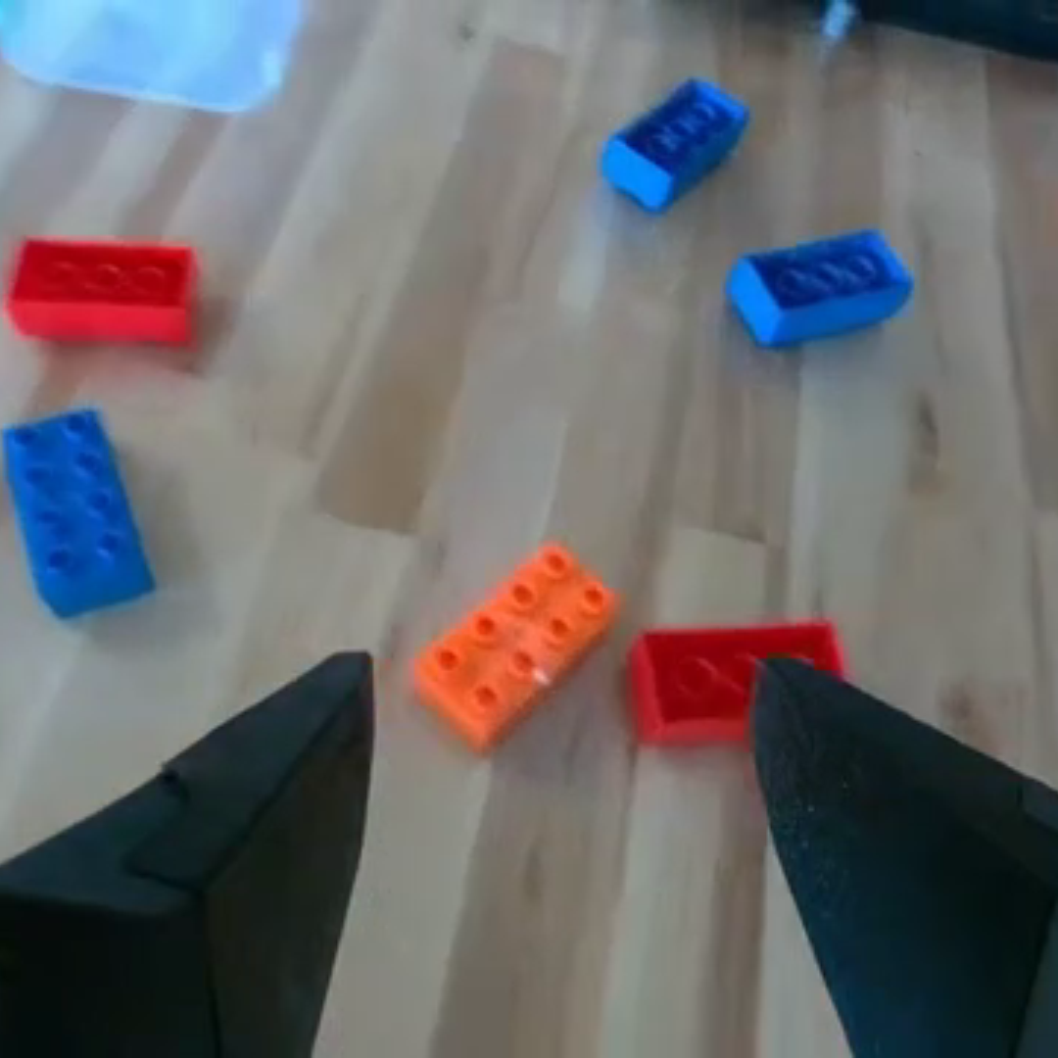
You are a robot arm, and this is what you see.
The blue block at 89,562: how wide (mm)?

It measures about 31 millimetres.

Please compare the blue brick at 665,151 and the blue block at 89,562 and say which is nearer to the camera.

The blue block, by the look of it.

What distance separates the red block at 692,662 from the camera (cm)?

It's 29.5 centimetres away.

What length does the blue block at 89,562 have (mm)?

It's about 66 millimetres long.

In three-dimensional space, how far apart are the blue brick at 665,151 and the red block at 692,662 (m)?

approx 0.240 metres

